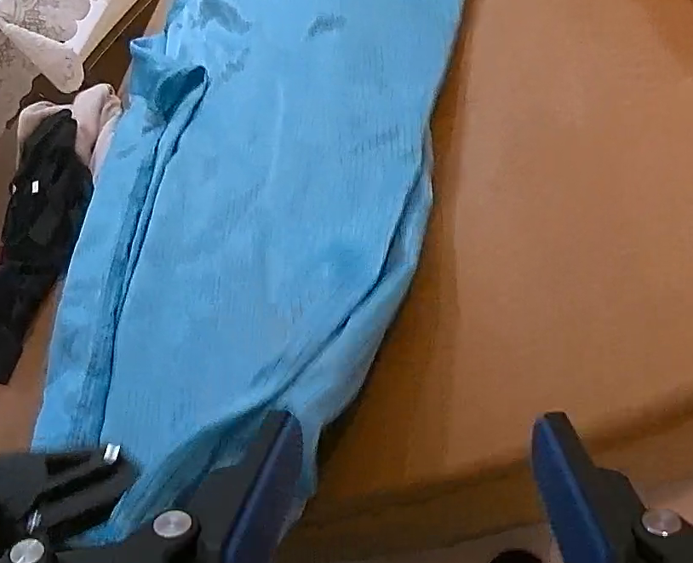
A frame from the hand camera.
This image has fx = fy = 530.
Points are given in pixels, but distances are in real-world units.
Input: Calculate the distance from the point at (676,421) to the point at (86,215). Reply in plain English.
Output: The actual distance between the point at (676,421) and the point at (86,215) is close to 23.3 inches.
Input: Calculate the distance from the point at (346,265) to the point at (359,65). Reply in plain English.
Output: The actual distance between the point at (346,265) and the point at (359,65) is close to 5.9 inches.
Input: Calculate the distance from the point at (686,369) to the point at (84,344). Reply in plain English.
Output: The actual distance between the point at (686,369) and the point at (84,344) is close to 17.9 inches.
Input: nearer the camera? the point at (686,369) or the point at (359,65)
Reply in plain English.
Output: Of the point at (359,65) and the point at (686,369), the one nearer the lens is the point at (686,369).
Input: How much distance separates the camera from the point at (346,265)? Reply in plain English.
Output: The z-distance from the camera to the point at (346,265) is 10.1 inches.
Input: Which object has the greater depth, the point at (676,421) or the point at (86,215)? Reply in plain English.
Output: Seen from the camera, of the point at (676,421) and the point at (86,215) the further one is the point at (86,215).
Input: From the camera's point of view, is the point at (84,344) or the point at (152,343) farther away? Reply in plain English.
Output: Checking the point at (152,343) against the point at (84,344), the farther from the camera turns out to be the point at (84,344).
